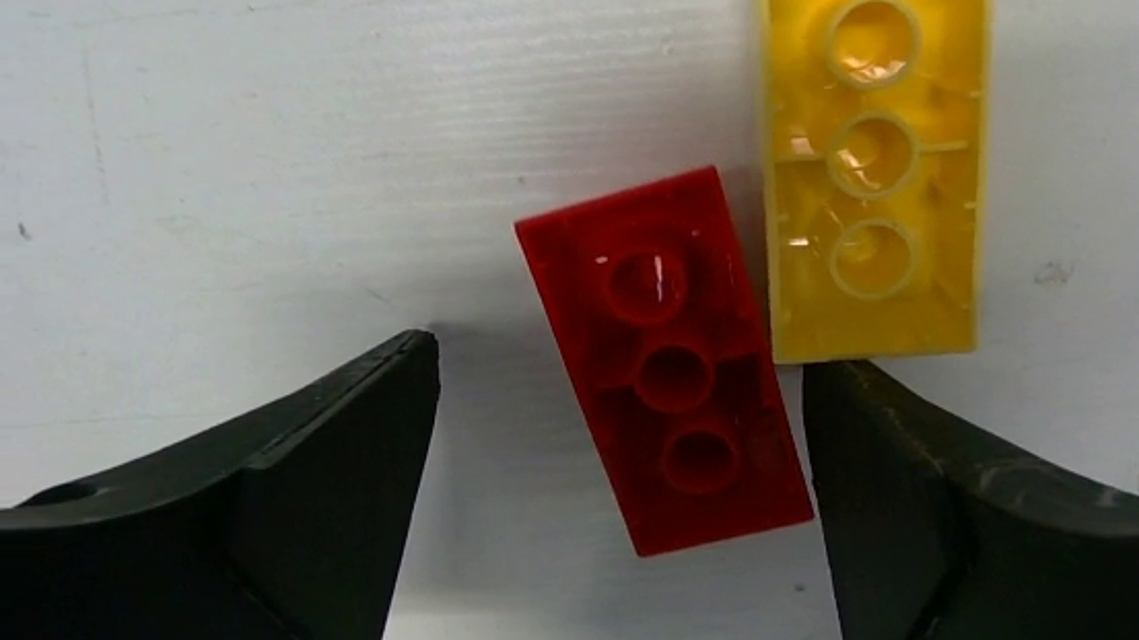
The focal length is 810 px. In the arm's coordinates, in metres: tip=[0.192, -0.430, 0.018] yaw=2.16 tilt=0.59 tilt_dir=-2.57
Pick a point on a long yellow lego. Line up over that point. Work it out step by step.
Long yellow lego: pixel (876, 11)
Where the gripper would land: (614, 351)
Gap right in the image ≈ 0.038 m
Gap up in the image ≈ 0.060 m
Image right, in the arm's axes = (cos(yaw), sin(yaw)) = (cos(2.16), sin(2.16)) = (-0.556, 0.831)
Image up, in the arm's axes = (-sin(yaw), cos(yaw)) = (-0.831, -0.556)
Move = gap right * image right + gap up * image up = 0.038 * (-0.556, 0.831) + 0.060 * (-0.831, -0.556) = (-0.071, -0.002) m
Target = tip + move = (0.192, -0.430) + (-0.071, -0.002) = (0.121, -0.432) m
Length of the move = sqrt((-0.071)^2 + (-0.002)^2) = 0.071 m
Lined up already (within 0.02 m)? 0.071 >= 0.02, so no
